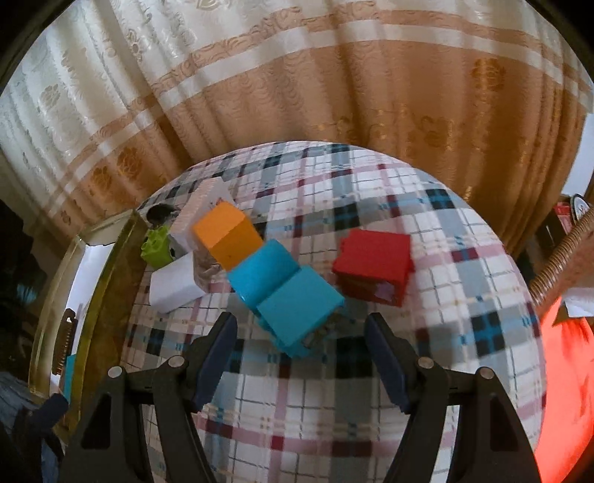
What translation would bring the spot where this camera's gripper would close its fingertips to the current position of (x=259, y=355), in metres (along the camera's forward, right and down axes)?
(0.006, -0.027, 0.027)

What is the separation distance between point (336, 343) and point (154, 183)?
0.56 m

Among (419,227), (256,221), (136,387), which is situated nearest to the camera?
(136,387)

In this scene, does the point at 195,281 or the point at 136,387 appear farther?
the point at 195,281

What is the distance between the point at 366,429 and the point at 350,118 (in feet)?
1.32

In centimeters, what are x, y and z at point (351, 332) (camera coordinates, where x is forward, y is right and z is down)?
(12.7, 3.1, 4.5)

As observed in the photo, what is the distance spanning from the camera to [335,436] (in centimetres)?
9.2

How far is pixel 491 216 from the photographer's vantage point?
0.41 metres

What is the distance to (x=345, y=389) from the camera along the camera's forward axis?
10.8cm

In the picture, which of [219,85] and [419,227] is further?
[219,85]

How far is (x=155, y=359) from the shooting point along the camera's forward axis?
0.15m

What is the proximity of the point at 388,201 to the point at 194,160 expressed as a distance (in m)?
0.39

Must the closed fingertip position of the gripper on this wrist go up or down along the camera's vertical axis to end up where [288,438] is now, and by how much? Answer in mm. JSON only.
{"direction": "down", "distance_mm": 66}

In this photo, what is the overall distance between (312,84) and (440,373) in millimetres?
318

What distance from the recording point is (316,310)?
112 mm

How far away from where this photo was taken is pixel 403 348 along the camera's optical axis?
8.2cm

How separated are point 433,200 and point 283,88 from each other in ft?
0.81

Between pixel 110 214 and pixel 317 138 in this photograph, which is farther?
pixel 110 214

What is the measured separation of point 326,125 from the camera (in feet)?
0.93

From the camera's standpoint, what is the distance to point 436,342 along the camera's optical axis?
103 mm

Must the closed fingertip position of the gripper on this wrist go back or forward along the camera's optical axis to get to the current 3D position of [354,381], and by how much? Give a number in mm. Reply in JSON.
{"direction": "back", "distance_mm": 20}

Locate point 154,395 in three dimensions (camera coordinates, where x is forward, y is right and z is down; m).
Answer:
(0.052, -0.047, 0.045)

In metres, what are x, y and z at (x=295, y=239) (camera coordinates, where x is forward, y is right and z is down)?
(0.184, -0.003, -0.013)

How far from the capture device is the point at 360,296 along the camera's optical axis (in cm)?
13.5

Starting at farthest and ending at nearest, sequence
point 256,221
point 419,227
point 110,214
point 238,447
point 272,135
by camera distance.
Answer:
point 110,214 > point 272,135 > point 256,221 > point 419,227 > point 238,447

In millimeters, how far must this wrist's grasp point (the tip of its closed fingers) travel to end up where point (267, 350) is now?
33

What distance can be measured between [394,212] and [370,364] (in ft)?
0.36
